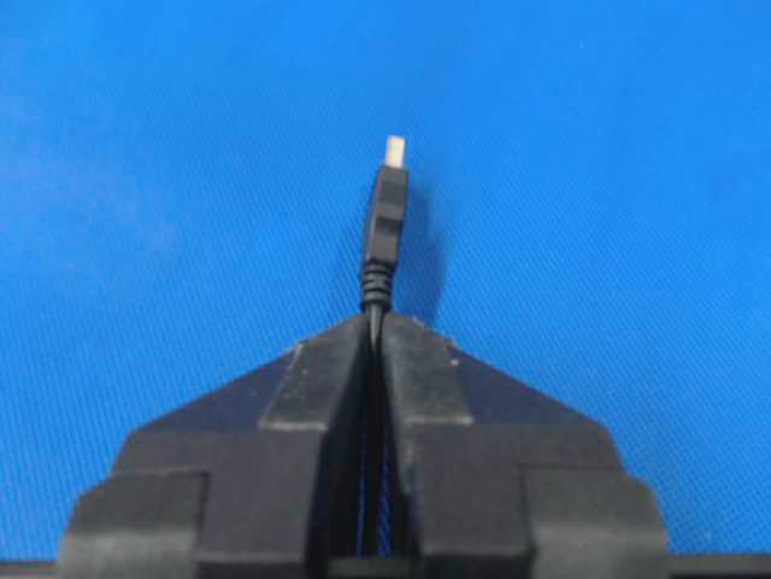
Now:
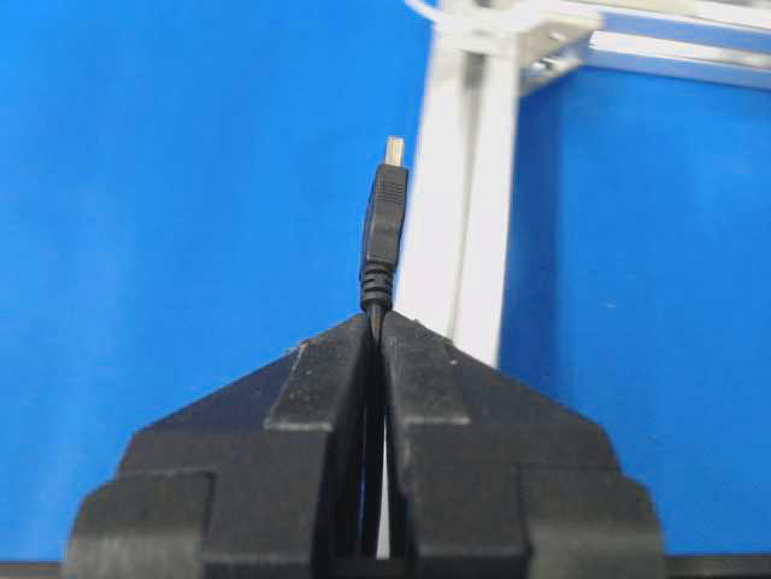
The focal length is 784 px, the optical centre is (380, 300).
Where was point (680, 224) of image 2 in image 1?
out of view
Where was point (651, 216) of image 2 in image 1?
out of view
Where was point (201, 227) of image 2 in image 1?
[589, 249]
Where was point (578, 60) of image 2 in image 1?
out of view
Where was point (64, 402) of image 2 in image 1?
hidden
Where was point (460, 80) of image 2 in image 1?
out of view
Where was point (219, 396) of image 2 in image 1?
on the gripper
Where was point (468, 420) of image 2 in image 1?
on the gripper
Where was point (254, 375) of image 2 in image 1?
on the gripper
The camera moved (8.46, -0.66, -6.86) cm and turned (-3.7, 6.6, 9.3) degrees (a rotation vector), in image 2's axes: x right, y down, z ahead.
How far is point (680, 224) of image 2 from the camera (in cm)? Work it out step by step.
In image 1: out of view, so can't triangulate
Depth by eye ≈ 27.2 cm
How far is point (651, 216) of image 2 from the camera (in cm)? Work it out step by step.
In image 1: out of view, so can't triangulate
Depth by eye ≈ 27.3 cm
